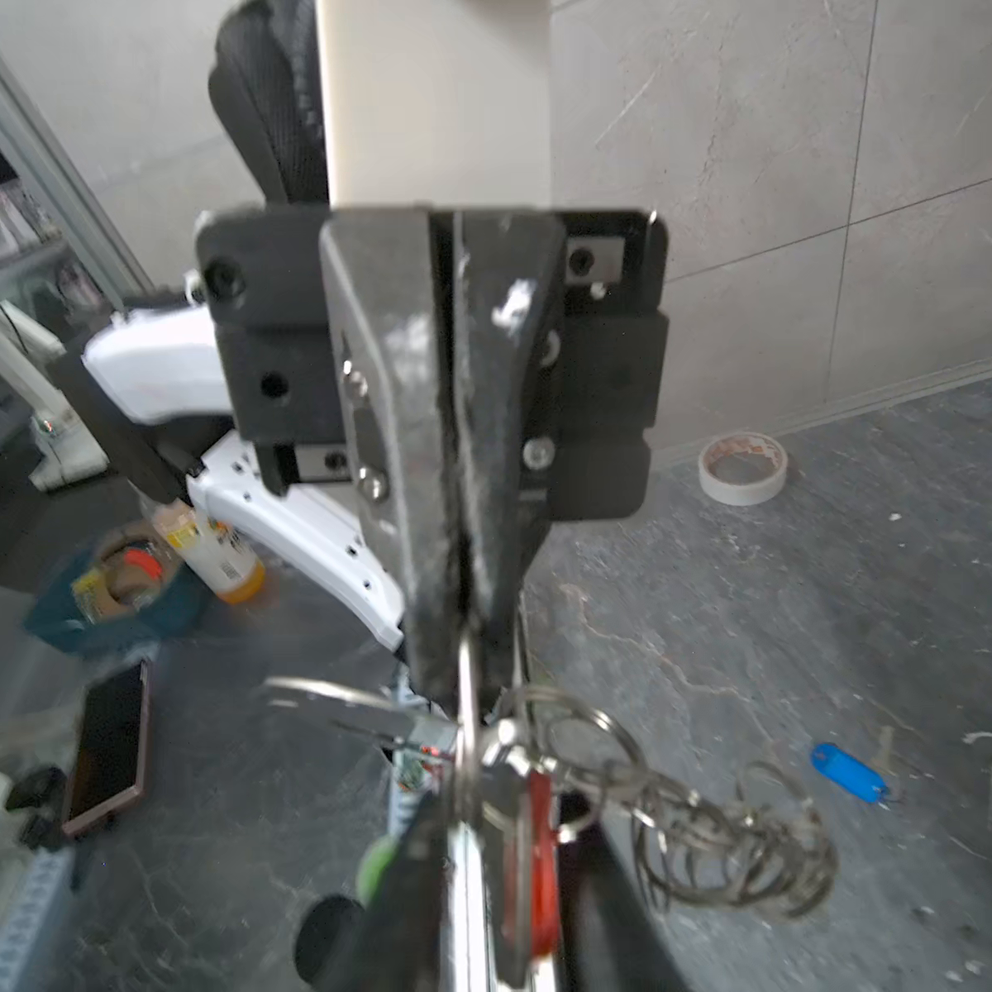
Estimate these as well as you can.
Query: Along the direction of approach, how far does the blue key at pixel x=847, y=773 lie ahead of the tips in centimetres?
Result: 21.2
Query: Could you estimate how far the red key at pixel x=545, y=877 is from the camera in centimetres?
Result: 7.7
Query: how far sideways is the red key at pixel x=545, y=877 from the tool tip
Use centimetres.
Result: 0.7 right
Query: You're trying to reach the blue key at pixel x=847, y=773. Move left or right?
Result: right
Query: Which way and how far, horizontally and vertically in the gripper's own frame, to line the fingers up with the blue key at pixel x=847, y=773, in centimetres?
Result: 25.6 right; 26.3 down
